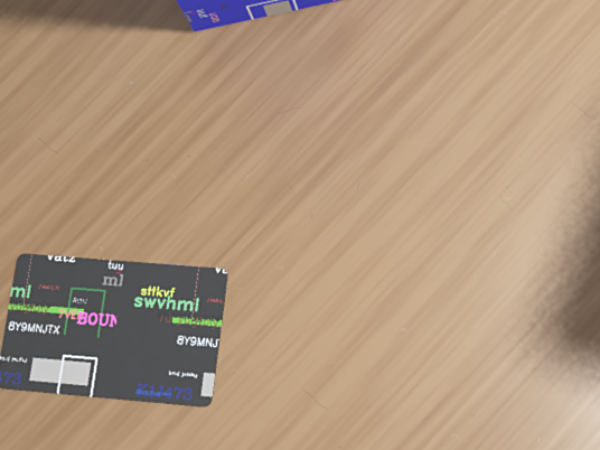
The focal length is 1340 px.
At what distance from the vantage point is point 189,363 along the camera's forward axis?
0.52 m

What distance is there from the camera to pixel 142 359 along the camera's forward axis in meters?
0.52

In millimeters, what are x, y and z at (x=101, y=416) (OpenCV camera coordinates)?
(-76, 73, 517)

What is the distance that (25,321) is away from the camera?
0.53m

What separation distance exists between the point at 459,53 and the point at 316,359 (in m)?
0.14

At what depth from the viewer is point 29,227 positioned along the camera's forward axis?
1.776 feet

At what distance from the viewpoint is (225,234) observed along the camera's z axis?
1.733 feet

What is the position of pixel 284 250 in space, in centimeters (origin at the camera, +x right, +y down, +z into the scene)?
(-0.6, 1.0, 52.3)

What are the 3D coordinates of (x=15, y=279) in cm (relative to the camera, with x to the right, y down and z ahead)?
(-11.3, 2.1, 53.6)

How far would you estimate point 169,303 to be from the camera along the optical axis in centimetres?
52.3

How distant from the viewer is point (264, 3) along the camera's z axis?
0.54 metres

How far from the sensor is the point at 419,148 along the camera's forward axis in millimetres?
526

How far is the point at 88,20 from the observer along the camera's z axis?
562mm
